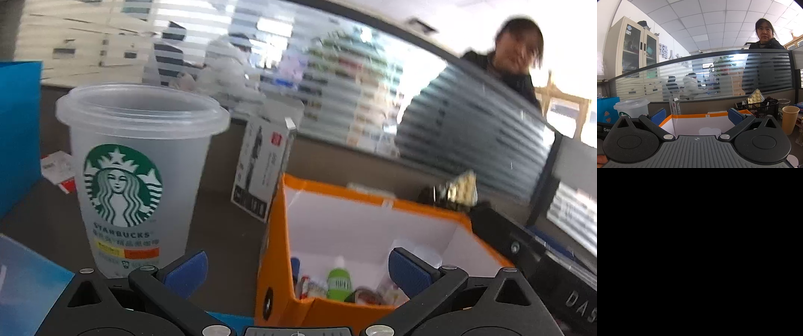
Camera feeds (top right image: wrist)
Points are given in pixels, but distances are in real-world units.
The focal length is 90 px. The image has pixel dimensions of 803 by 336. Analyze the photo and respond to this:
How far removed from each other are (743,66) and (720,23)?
273.3 centimetres

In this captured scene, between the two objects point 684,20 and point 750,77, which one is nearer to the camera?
point 750,77

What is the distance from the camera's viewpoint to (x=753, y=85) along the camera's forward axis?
0.399m

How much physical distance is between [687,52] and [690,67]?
4.219 metres

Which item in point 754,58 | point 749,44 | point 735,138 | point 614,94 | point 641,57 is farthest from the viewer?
point 749,44

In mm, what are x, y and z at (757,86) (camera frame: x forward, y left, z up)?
(395, -292, -4)

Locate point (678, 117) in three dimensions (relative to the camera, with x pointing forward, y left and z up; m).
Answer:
(0.344, 0.066, -0.119)

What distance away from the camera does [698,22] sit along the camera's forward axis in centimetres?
228.7

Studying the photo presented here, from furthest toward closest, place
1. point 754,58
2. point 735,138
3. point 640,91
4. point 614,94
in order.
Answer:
point 614,94 → point 640,91 → point 754,58 → point 735,138

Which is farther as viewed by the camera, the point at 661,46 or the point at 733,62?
the point at 661,46

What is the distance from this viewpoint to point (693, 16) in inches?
79.60

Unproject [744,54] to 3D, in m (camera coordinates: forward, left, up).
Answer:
(0.399, -0.228, 0.146)

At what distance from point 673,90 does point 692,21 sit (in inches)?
99.28

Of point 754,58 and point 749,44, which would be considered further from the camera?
point 749,44

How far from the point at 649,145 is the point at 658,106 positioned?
0.510 meters

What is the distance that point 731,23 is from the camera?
2.381 meters

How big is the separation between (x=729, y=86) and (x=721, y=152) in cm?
41.3

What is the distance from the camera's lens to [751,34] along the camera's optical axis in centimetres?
291.0

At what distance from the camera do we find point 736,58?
0.410 metres

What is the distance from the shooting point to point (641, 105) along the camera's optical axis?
28.9 centimetres

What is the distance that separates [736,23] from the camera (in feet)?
7.559

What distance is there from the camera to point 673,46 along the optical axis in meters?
2.980

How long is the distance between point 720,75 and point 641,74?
469 millimetres
